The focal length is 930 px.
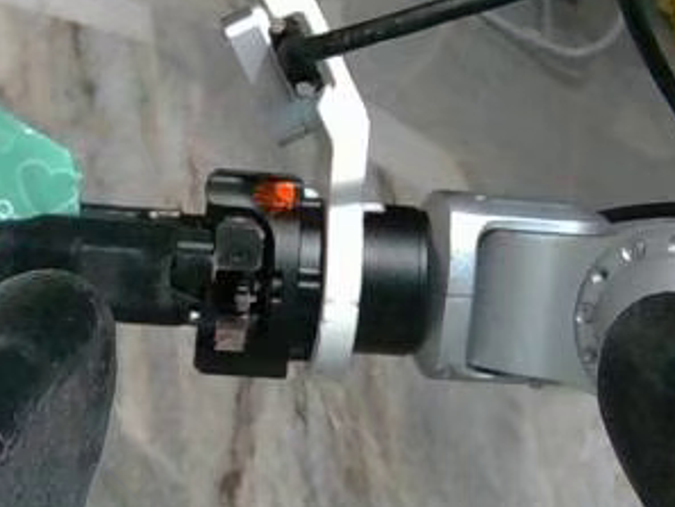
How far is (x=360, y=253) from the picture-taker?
0.945ft

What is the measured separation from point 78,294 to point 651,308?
0.062 meters

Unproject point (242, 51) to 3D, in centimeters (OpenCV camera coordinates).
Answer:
(-3.0, -6.2, 28.0)

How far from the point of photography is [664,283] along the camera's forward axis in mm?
261

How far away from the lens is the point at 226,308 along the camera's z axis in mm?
283

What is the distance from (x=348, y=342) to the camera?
0.947 ft

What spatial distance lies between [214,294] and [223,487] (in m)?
0.700

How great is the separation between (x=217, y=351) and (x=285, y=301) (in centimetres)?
2.8

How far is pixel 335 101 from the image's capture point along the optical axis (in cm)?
28.1

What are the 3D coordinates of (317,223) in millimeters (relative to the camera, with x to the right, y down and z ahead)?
(-7, -9, 290)

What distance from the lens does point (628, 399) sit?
9.8cm

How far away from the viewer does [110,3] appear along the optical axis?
1.086 m

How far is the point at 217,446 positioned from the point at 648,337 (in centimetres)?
88.8

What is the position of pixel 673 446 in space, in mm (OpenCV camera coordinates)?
(32, 18, 88)

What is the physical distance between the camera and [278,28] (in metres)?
0.276

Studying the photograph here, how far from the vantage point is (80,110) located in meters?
0.997
